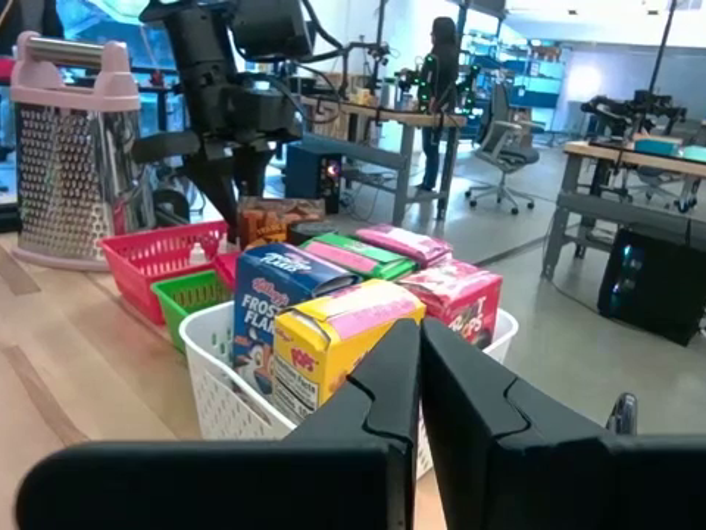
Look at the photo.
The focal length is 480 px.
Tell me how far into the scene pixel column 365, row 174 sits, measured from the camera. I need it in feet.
9 feet.
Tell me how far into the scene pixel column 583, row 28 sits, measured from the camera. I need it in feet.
11 feet.
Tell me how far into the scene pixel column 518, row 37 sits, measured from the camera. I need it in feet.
12 feet.
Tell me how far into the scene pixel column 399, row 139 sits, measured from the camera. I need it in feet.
9 feet.
